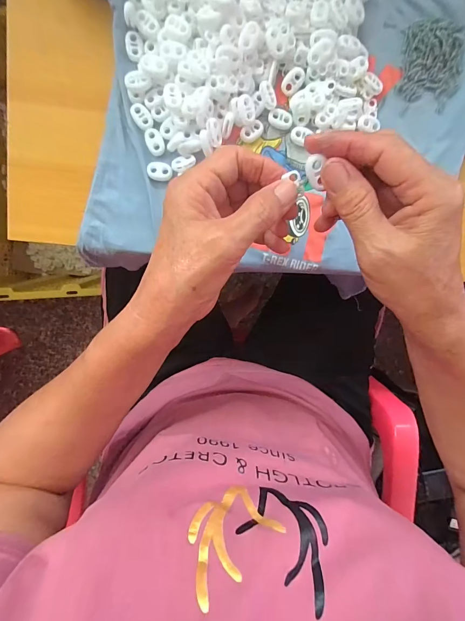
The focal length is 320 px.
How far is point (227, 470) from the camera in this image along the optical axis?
228mm

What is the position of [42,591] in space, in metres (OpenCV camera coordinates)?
(-0.094, 0.138, 0.155)

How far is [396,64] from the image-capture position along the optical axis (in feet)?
0.96

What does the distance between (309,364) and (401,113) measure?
12.29 inches

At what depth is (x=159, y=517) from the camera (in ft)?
0.59

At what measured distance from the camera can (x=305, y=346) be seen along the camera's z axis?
1.537ft

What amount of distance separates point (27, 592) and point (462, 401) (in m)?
0.30

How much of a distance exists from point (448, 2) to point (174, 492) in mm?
460

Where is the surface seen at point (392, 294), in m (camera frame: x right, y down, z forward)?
(0.100, -0.010, 0.197)

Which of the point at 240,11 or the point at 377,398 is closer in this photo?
the point at 240,11

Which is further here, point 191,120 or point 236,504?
point 191,120

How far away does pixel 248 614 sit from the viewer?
0.15 m

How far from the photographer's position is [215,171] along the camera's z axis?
19.8 cm

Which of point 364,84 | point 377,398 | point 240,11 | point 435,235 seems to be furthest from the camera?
point 377,398

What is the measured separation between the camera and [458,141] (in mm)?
297

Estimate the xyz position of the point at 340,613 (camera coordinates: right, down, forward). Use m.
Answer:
(0.053, 0.149, 0.156)

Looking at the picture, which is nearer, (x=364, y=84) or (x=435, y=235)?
(x=435, y=235)

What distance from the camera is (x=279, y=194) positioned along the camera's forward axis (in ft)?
0.66

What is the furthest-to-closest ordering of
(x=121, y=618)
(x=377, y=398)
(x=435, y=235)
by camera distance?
(x=377, y=398), (x=435, y=235), (x=121, y=618)

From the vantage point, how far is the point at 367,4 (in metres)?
0.28

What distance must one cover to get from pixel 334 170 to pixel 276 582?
23.0cm

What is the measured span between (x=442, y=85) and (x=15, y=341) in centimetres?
96.9

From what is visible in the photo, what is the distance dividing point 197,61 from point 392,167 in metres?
0.19
